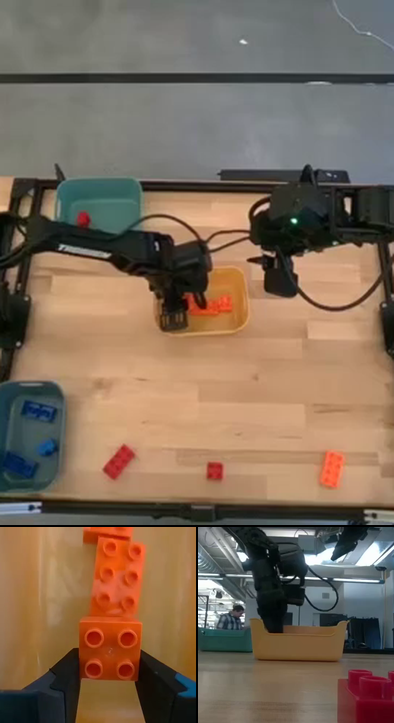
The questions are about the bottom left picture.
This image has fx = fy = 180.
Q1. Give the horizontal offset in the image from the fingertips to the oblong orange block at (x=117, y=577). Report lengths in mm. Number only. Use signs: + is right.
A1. +4

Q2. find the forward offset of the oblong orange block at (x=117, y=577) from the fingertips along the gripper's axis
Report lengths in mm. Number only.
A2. 10

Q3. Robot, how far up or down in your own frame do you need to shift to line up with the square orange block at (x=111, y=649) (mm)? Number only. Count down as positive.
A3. -15

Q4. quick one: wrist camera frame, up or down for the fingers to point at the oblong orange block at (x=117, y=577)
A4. up

